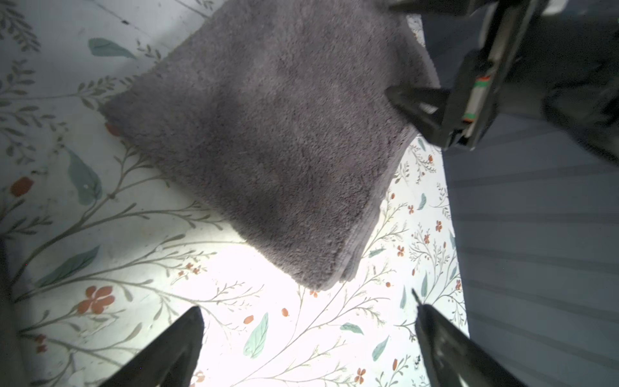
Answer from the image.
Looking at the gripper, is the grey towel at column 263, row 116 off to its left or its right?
left

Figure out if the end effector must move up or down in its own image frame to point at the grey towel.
up

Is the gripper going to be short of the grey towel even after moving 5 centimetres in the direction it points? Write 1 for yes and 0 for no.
1

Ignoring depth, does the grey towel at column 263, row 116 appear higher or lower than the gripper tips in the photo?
higher

